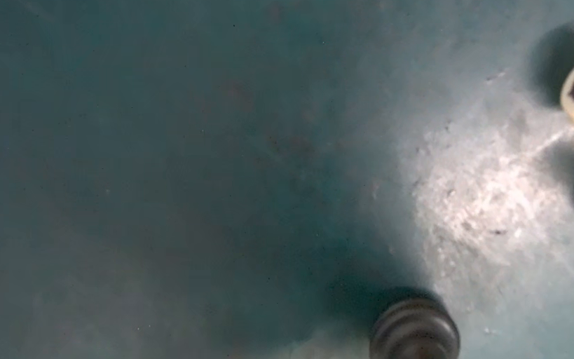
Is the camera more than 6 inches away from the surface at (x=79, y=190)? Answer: No
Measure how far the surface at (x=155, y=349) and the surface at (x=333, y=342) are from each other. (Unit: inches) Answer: 1.6
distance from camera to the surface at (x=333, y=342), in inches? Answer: 4.4
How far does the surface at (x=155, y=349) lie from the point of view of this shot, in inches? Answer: 4.5
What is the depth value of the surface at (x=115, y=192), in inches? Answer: 4.1
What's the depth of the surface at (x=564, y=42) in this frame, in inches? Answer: 3.4
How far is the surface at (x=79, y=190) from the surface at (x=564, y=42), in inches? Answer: 4.0
